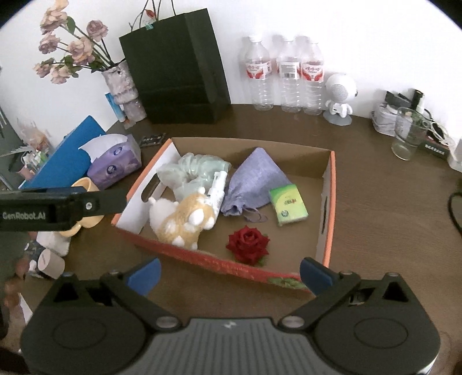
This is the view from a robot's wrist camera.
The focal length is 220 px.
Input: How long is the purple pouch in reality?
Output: About 13 centimeters
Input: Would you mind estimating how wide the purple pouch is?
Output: About 8 centimeters
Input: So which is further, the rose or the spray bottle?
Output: The spray bottle
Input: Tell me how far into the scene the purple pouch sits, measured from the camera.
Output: About 36 centimeters
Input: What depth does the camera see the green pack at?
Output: About 34 centimeters
